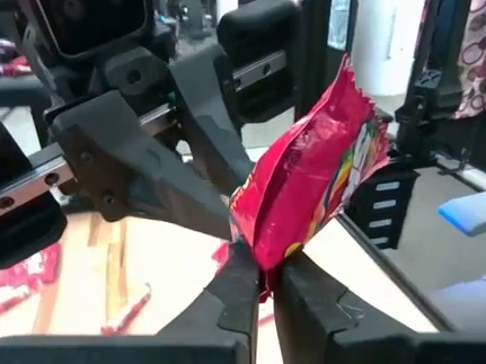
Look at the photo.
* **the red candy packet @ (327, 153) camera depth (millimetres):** 89
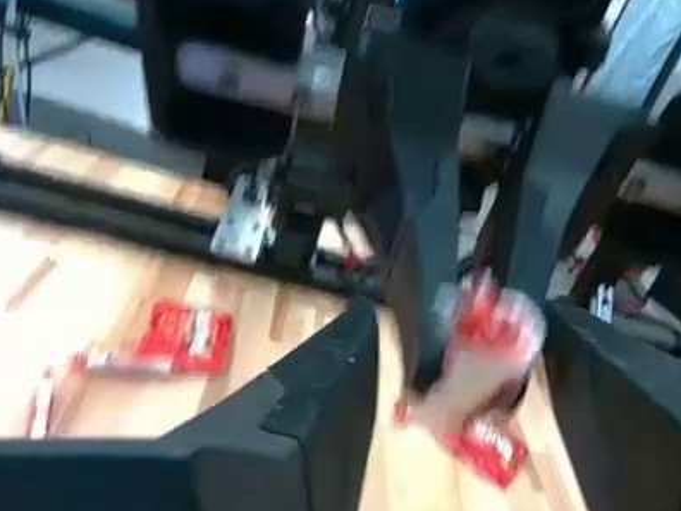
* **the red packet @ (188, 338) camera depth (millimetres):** 496
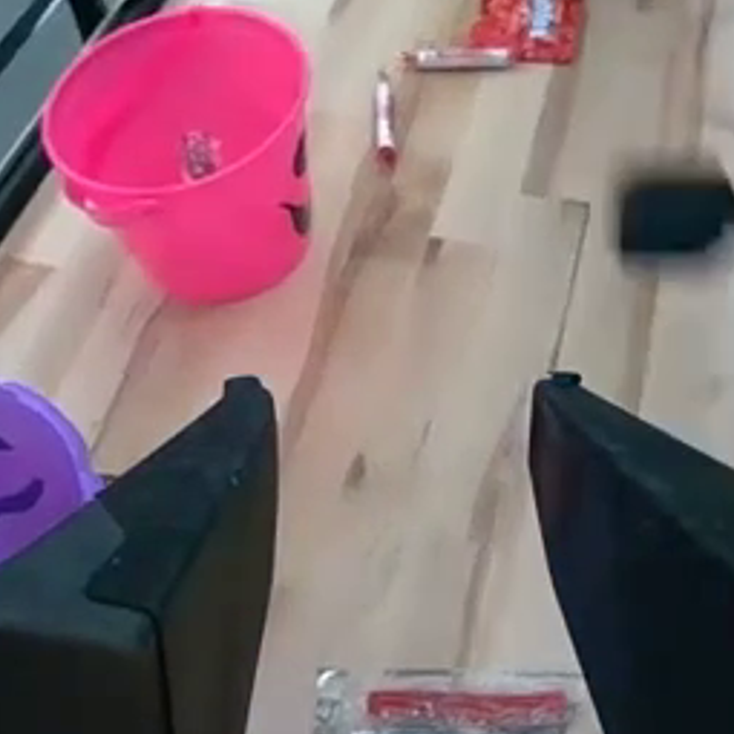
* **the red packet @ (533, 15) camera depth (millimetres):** 660
